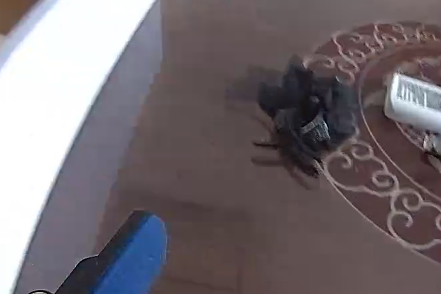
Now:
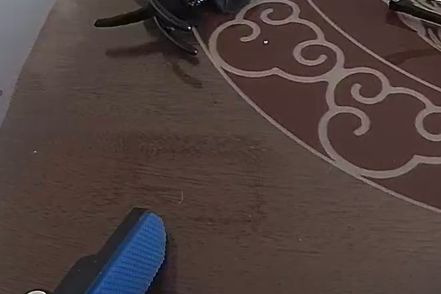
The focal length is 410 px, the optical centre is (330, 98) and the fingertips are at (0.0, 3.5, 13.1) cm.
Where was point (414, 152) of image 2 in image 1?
[434, 237]
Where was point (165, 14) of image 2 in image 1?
[305, 148]
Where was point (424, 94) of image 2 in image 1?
[440, 206]
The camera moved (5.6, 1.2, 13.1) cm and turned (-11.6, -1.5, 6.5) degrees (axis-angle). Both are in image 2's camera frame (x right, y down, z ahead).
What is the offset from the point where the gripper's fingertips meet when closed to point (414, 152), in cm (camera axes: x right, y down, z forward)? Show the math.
Same point in image 1: (434, 237)
Lens distortion: too large to triangulate
Depth by eye ≈ 14.2 cm
Right of the camera = (x - centre x) * depth / focal length = (414 - 330) * 14.2 / 410 = 2.9 cm
Down from the camera = (y - centre y) * depth / focal length = (152 - 98) * 14.2 / 410 = 1.9 cm
Offset = (right, down, depth) - fingertips = (2.9, 1.9, 14.2) - (0.0, 3.5, 13.1) = (2.9, -1.6, 1.1) cm
Between the fingers? maybe
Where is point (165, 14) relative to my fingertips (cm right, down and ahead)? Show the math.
Same point in image 1: (305, 148)
Lens distortion: too large to triangulate
Depth by eye ≈ 15.1 cm
Right of the camera ≈ -6.5 cm
Down from the camera ≈ -3.3 cm
Offset = (right, down, depth) - fingertips = (-6.5, -3.3, 15.1) - (0.0, 3.5, 13.1) = (-6.5, -6.8, 2.0) cm
Between the fingers? no
